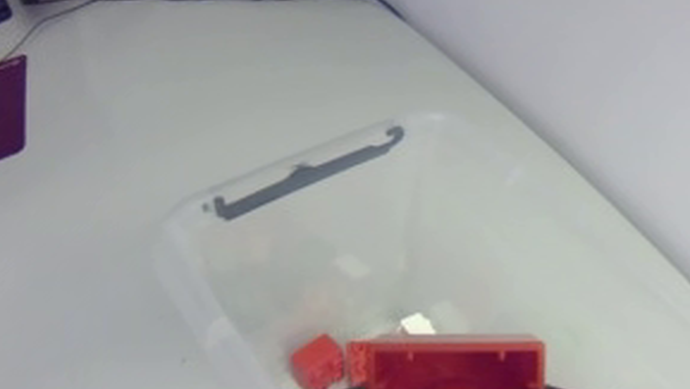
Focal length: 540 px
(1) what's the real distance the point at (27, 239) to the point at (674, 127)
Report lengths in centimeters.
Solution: Somewhere around 63.5 centimeters.
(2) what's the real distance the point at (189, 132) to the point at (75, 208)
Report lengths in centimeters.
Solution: Somewhere around 15.2 centimeters.
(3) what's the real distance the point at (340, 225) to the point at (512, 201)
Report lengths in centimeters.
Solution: Somewhere around 10.2 centimeters.
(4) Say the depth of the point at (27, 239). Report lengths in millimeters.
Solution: Approximately 456 millimeters.
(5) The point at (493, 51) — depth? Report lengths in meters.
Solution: Estimated at 0.676 meters.
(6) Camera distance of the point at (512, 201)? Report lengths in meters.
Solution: Approximately 0.295 meters.
